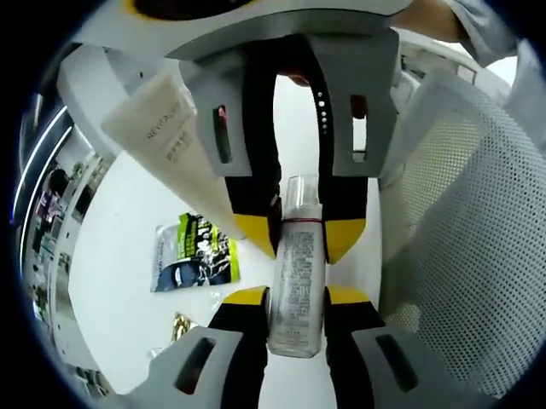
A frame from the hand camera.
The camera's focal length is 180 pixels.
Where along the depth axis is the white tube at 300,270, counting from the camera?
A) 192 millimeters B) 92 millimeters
B)
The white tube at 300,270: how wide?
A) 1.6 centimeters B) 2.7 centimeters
B)
